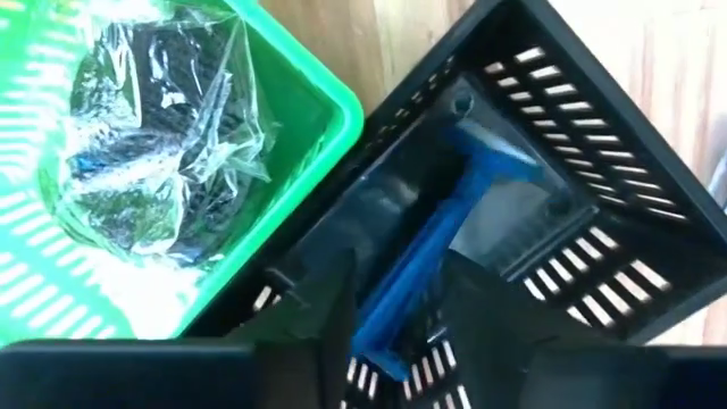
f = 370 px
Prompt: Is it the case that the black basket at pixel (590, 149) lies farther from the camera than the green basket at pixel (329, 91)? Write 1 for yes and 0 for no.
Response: 1

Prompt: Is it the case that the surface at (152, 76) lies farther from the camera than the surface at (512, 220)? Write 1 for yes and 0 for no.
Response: 0

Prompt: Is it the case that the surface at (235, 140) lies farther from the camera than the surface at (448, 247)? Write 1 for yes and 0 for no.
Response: 0

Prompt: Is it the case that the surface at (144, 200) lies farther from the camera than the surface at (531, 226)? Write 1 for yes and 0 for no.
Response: 0

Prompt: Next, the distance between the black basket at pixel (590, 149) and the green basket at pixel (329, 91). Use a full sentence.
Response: A straight line from the black basket at pixel (590, 149) to the green basket at pixel (329, 91) would be 9 cm long.

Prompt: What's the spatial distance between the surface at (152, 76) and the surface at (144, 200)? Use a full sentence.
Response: Between the surface at (152, 76) and the surface at (144, 200), the distance is 4 cm.

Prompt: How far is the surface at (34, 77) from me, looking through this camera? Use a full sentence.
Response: Looking through the camera, the surface at (34, 77) is about 13 cm away.

